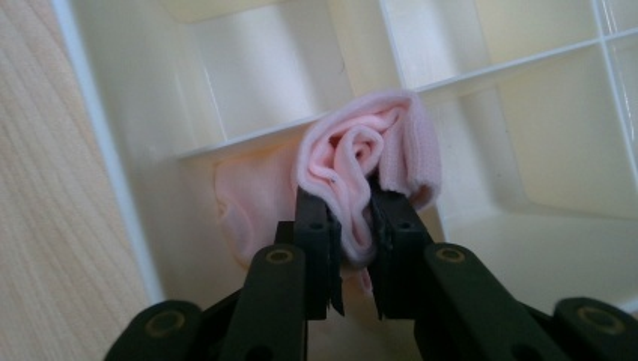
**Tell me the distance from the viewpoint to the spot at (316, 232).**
Roughly 7.5 cm.

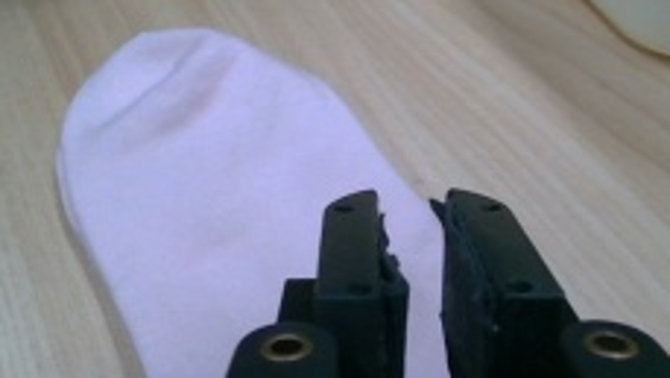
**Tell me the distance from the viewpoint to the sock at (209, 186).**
Roughly 17.3 cm.

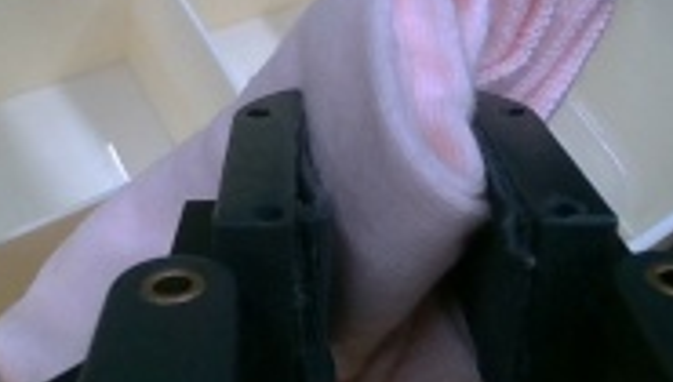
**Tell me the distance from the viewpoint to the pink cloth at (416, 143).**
Roughly 8.6 cm.

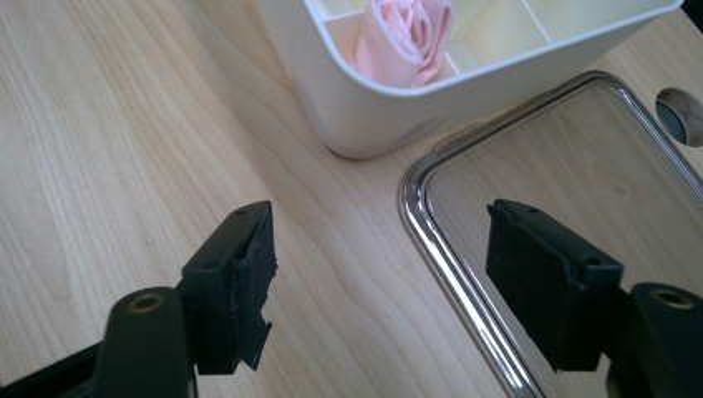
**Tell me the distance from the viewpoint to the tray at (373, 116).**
Roughly 14.7 cm.

